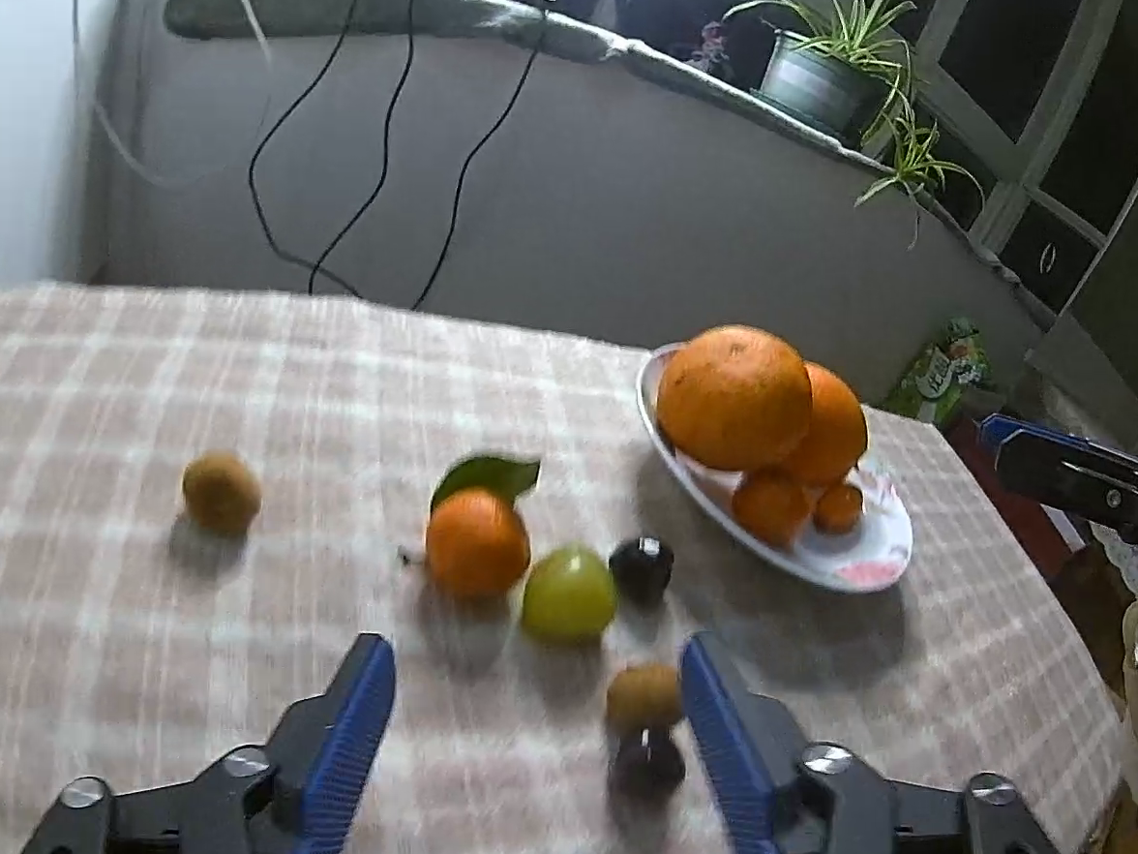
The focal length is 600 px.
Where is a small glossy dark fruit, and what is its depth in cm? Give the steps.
Position in the image: (640, 565)
Endpoints: (626, 596), (655, 537)
Size in the image = √((655 - 626)² + (596 - 537)²) = 66 px
True size ≈ 2.6 cm
Distance = focal length · true size / size in the image = 600 · 2.6 / 66 = 23.6 cm
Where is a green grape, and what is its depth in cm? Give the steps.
Position in the image: (570, 592)
Endpoints: (569, 546), (569, 641)
Size in the image = 641 - 546 = 95 px
True size ≈ 3.3 cm
Distance = focal length · true size / size in the image = 600 · 3.3 / 95 = 20.8 cm
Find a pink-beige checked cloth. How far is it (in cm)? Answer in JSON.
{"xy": [113, 644], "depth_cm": 14.6}
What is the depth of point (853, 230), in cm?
66.0
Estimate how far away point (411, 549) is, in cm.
21.6
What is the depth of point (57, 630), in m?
0.14
